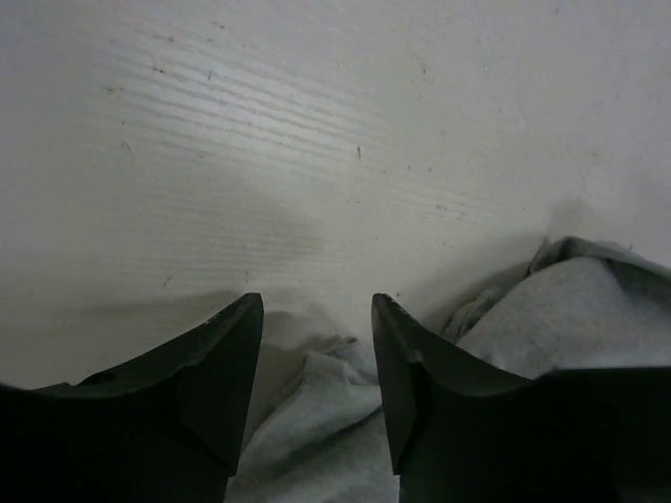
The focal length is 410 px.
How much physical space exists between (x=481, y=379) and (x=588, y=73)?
10.52 inches

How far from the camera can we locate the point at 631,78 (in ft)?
0.935

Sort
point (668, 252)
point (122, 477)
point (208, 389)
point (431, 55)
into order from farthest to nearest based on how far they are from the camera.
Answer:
1. point (668, 252)
2. point (431, 55)
3. point (208, 389)
4. point (122, 477)

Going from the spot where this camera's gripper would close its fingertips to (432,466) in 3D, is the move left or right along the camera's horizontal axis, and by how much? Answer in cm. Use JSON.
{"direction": "right", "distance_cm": 2.3}

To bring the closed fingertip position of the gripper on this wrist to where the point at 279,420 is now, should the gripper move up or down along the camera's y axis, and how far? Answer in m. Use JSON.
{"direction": "down", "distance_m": 0.051}

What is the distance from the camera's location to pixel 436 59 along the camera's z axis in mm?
183

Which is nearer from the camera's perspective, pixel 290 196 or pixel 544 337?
pixel 290 196

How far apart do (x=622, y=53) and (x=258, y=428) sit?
32.3 centimetres

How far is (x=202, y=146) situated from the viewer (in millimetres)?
136

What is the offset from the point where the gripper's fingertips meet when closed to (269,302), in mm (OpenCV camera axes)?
(-18, 1, 13)

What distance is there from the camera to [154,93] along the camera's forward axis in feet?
0.409

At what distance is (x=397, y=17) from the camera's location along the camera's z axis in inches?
6.57

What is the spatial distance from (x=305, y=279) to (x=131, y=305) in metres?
0.066

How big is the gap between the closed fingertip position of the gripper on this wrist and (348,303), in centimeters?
3.9

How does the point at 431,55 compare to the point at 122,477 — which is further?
the point at 431,55

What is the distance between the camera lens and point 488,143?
8.46 inches

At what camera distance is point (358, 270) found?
184 mm

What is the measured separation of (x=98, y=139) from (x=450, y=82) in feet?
0.497

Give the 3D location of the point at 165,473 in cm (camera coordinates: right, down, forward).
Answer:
(-2.7, 3.6, 6.8)

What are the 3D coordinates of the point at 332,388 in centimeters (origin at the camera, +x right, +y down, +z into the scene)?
(0.2, 5.7, 17.6)

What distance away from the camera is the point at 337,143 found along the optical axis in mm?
164

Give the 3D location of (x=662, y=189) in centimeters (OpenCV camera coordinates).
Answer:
(29.6, -6.0, 35.8)

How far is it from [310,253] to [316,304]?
2.3cm

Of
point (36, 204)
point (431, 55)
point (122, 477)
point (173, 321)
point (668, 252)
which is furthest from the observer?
point (668, 252)

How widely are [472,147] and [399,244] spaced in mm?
65

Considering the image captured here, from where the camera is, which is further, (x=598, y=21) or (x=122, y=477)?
(x=598, y=21)

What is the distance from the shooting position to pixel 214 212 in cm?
14.3
